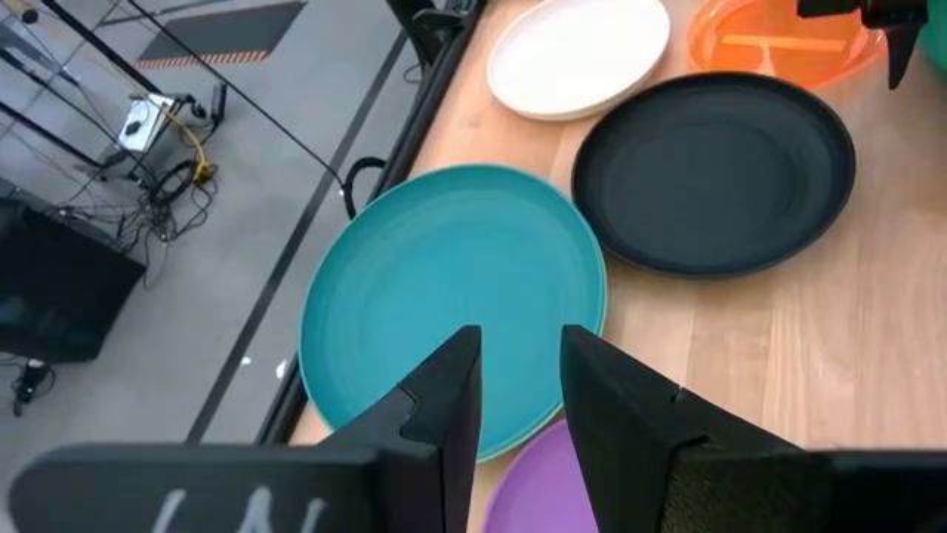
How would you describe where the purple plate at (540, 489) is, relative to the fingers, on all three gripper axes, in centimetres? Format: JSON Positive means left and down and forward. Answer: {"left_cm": -3, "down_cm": 18, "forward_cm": 15}
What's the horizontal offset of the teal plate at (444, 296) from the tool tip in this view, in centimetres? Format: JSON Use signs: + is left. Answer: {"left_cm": 4}
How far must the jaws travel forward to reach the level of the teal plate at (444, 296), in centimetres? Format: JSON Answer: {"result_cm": 28}
